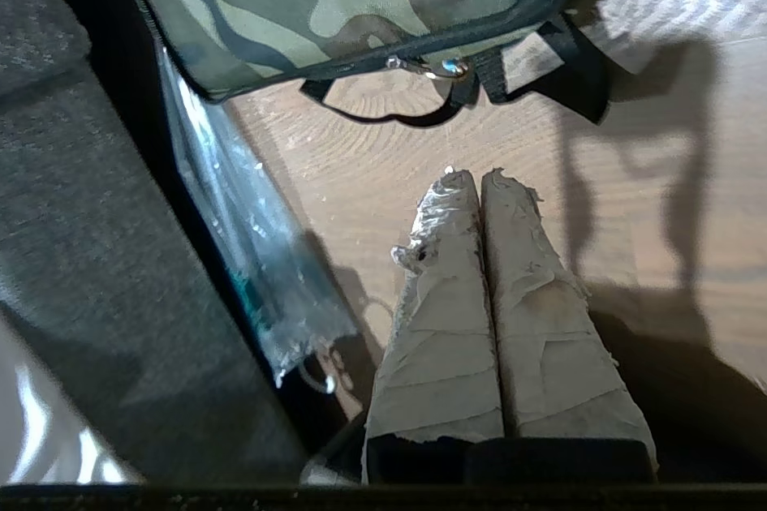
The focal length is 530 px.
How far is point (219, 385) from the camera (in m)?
0.75
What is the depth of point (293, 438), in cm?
85.6
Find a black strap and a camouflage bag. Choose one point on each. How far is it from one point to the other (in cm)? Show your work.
Black strap: at (460, 98), depth ≈ 46.3 cm
Camouflage bag: at (277, 5), depth ≈ 30.9 cm
Offset across the image ≈ 11.8 cm
Depth offset = 46.3 - 30.9 = 15.4 cm
Total distance = √(offset across the image² + depth offset²) = √(11.8² + 15.4²) = 19.4 cm
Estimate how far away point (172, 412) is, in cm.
70.4
